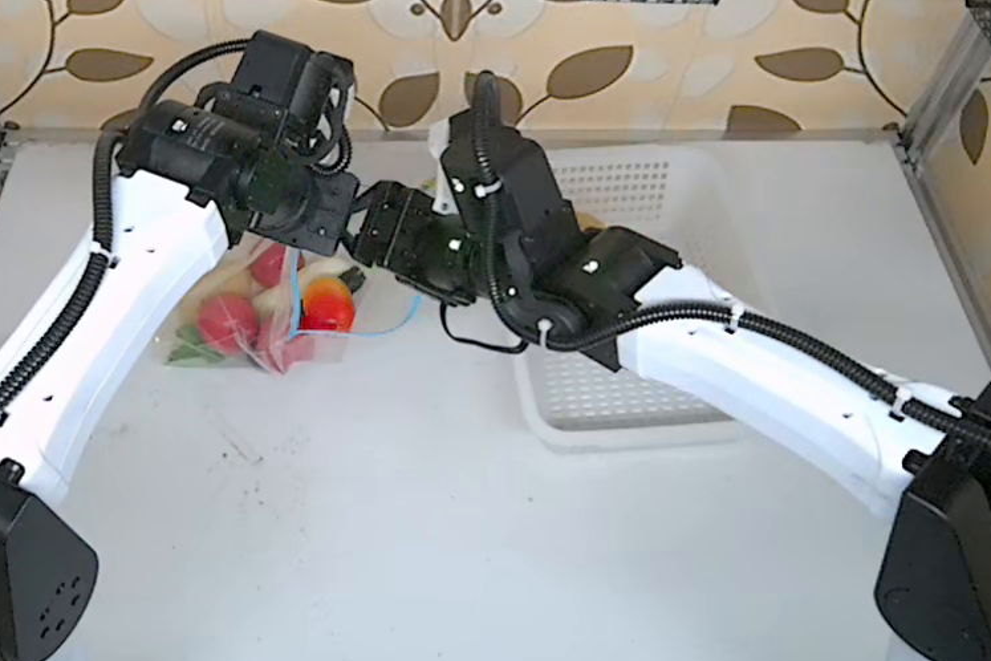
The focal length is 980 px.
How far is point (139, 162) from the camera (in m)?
0.55
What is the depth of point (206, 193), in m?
0.54
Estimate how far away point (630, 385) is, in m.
0.59
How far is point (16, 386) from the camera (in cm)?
47.3
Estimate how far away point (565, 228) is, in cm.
64.5
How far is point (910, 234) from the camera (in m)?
1.15
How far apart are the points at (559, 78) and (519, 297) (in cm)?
62.7
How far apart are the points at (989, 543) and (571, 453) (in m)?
0.49
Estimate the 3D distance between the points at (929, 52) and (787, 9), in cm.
19.5
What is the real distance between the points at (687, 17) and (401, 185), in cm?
55.4
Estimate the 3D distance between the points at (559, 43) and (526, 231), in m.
0.58
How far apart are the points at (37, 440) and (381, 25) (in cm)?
77.3
